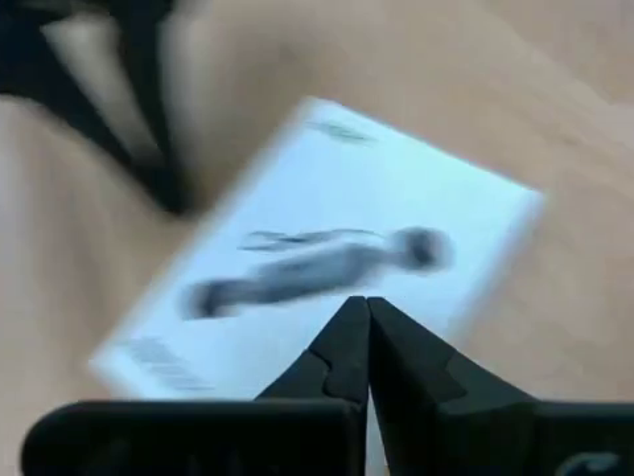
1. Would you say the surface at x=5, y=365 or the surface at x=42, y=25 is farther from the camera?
The surface at x=5, y=365.
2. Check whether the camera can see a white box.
Yes.
